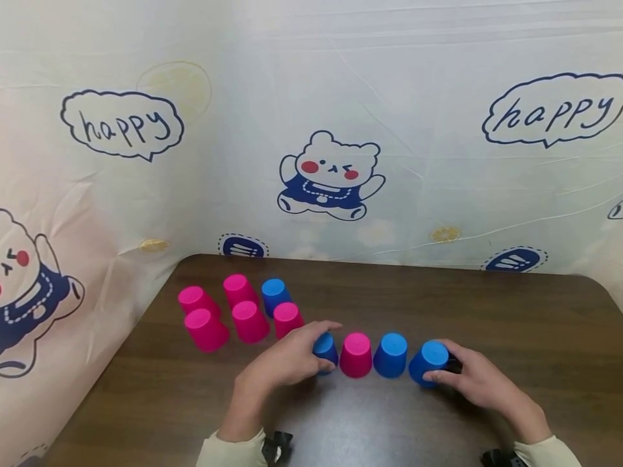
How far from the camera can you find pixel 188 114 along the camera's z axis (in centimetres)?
47.3

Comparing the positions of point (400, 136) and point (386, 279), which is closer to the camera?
point (400, 136)

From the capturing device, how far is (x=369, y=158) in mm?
495

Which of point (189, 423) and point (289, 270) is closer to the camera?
point (189, 423)

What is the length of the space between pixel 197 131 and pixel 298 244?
1.095 feet

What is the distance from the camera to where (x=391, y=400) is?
1.614 feet

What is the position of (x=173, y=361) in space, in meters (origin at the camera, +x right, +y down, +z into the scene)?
(-0.249, 0.260, 0.597)

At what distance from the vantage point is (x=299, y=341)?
43.0 cm

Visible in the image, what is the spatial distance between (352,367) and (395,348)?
0.332ft

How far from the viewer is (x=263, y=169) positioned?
1.834ft

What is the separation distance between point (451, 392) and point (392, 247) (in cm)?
32.5

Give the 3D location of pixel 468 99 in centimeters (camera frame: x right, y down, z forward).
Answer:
(21.1, -20.0, 38.6)

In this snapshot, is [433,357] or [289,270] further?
[289,270]

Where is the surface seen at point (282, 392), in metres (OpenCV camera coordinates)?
(-0.047, 0.298, 0.527)

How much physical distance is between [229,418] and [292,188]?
0.395m

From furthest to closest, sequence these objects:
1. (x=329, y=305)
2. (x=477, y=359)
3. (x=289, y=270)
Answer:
(x=289, y=270)
(x=329, y=305)
(x=477, y=359)

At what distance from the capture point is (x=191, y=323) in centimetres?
56.2

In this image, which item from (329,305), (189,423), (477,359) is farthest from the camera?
(329,305)

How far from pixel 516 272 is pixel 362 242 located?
0.390 metres

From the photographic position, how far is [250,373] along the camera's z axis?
0.405 meters

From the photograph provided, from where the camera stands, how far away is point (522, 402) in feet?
1.234

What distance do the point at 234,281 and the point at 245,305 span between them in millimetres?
72

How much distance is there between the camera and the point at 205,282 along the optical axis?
27.89 inches
